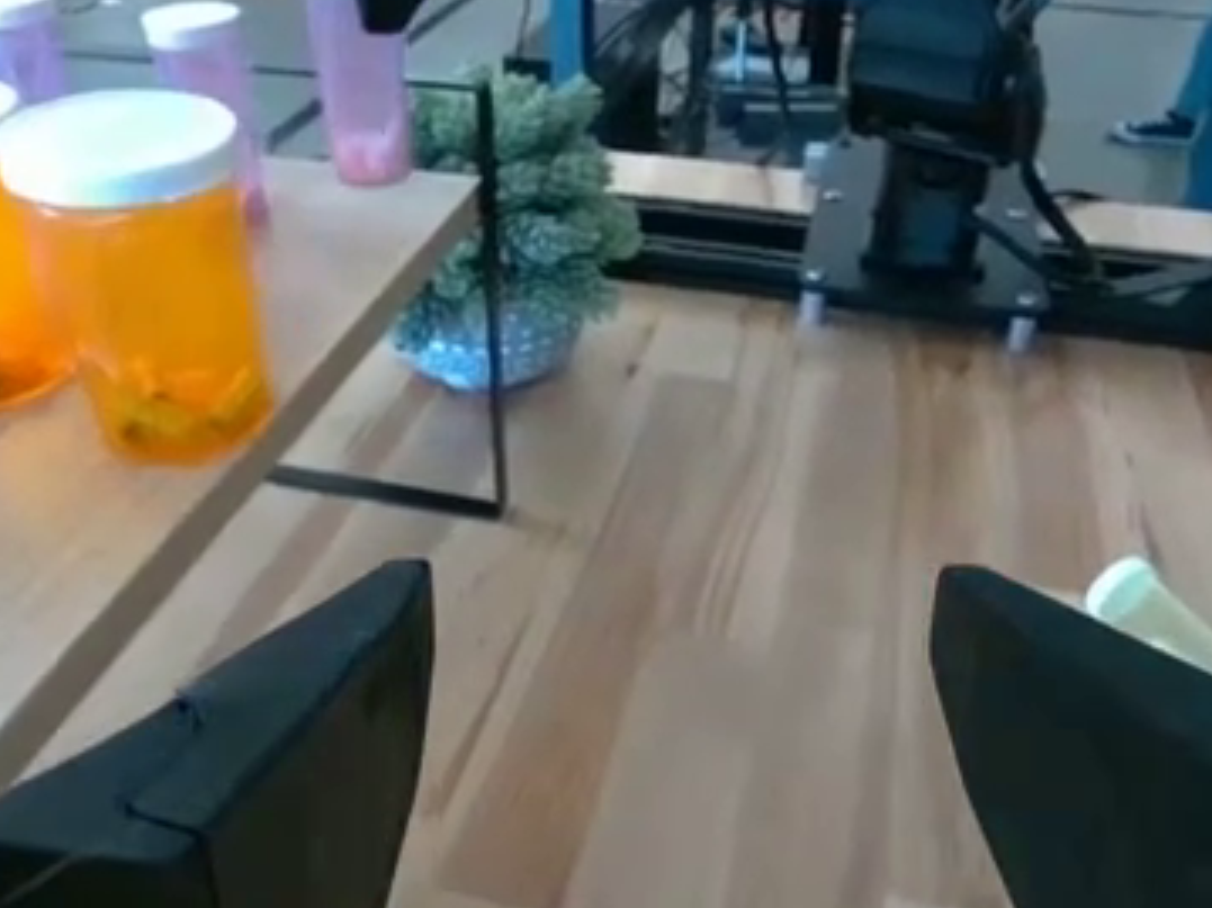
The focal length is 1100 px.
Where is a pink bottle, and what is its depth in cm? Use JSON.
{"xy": [352, 52], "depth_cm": 29.5}
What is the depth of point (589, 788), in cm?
34.4
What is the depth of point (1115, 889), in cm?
7.7
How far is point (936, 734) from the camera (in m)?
0.361
